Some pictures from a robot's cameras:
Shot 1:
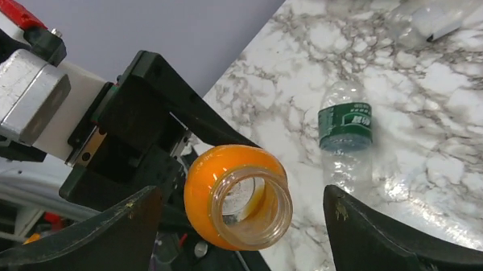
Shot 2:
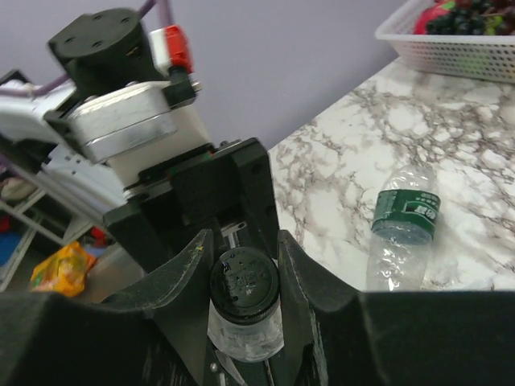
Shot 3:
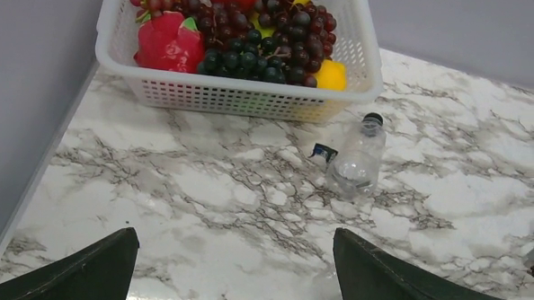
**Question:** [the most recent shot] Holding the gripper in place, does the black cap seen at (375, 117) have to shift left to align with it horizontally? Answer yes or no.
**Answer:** yes

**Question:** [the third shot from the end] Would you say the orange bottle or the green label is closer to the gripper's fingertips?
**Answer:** the orange bottle

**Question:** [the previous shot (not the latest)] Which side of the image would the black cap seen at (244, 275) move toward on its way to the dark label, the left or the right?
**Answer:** right

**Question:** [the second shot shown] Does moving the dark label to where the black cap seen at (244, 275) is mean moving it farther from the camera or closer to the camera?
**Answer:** closer

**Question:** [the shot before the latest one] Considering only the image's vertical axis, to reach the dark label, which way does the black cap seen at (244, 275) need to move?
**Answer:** up

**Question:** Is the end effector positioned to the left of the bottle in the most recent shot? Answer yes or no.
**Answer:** yes

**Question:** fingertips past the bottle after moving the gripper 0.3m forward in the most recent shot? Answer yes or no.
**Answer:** yes

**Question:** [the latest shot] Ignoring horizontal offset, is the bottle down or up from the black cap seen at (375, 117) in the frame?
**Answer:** down

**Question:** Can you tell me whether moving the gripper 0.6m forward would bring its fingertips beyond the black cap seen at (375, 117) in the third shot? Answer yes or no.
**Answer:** yes

